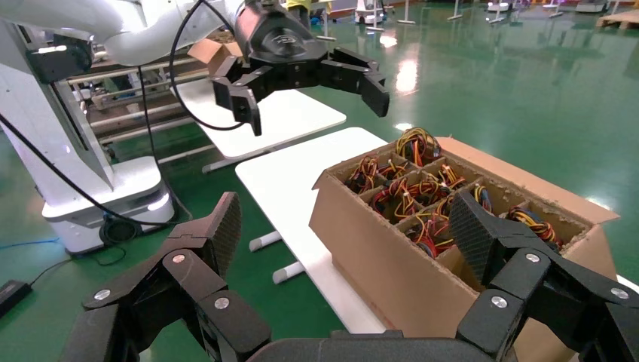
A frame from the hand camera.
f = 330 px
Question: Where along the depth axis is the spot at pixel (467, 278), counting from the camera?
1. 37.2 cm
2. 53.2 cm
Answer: 2

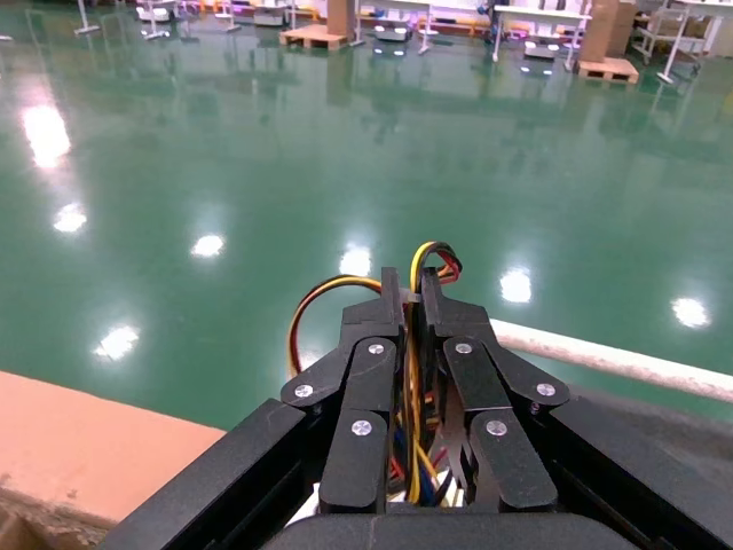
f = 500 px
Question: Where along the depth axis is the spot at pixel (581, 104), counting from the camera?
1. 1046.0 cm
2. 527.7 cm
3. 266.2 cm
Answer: 2

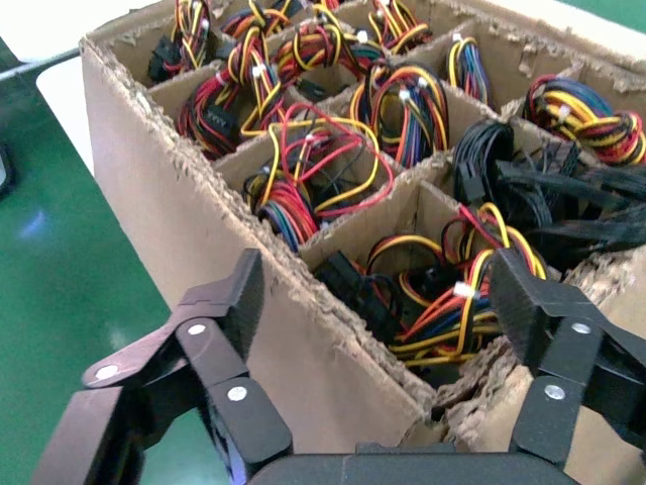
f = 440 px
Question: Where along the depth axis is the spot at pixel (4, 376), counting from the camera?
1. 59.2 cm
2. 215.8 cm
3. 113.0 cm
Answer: 3

